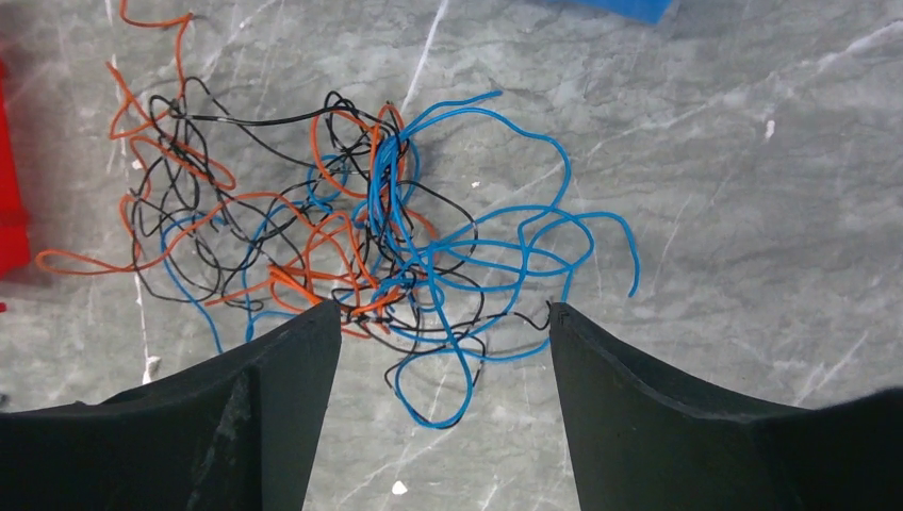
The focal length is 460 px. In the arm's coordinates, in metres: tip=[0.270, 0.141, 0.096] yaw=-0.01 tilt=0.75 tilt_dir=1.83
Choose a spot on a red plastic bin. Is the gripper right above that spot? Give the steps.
Red plastic bin: at (14, 217)
Going straight down, the gripper lands at: (492, 263)
Offset right in the picture ≈ -0.301 m
Offset up in the picture ≈ 0.020 m
Picture right, in the arm's axes = (cos(yaw), sin(yaw)) = (cos(-0.01), sin(-0.01)) = (1.000, -0.010)
Picture up, in the arm's axes = (-sin(yaw), cos(yaw)) = (0.010, 1.000)
Move = offset right × picture right + offset up × picture up = -0.301 × (1.000, -0.010) + 0.020 × (0.010, 1.000) = (-0.301, 0.023) m
Goal = tip + move = (0.270, 0.141) + (-0.301, 0.023) = (-0.031, 0.164) m
Distance to move = √((-0.301)² + 0.023²) = 0.302 m
Lined up (within 0.02 m)? 0.302 ≥ 0.02, so no
